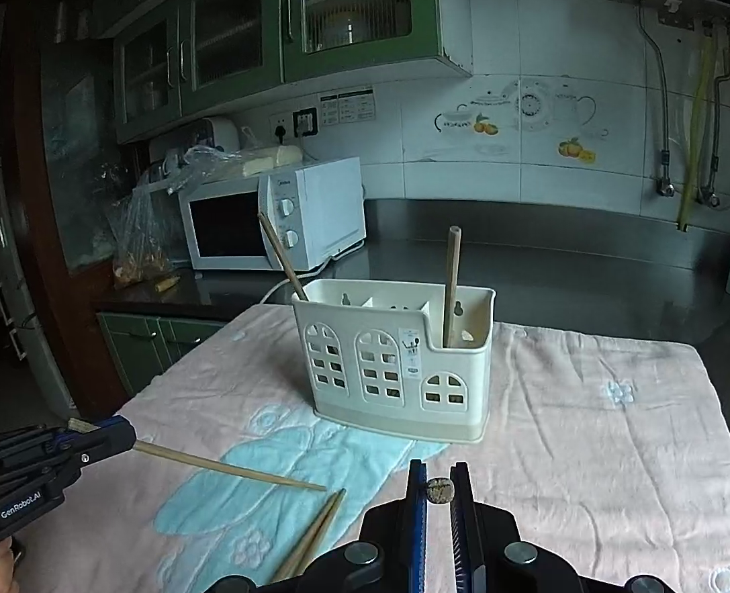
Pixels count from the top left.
pixel of the towel: <221, 501>
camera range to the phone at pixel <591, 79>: Phone not found.
estimated depth of pixel <125, 557>: 0.29 m.
pixel <439, 211> depth: 1.15 m.
